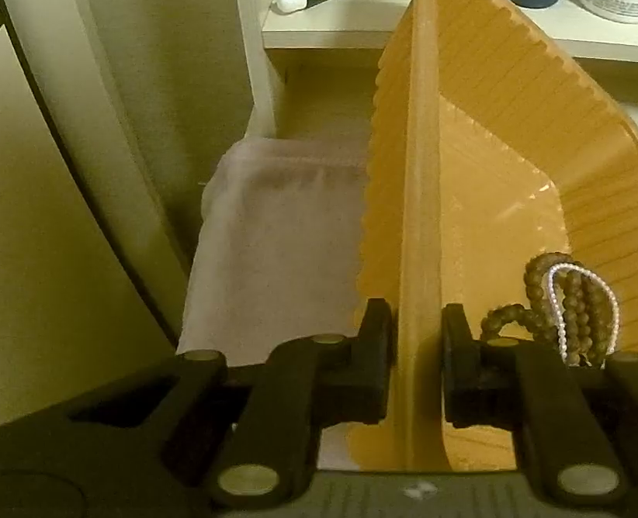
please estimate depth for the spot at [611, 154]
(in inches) approx. 13.0 in
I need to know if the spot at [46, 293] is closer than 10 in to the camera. no
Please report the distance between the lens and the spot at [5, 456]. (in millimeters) approx. 68 mm
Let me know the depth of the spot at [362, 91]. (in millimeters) approx. 427 mm
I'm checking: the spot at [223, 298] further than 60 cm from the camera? no
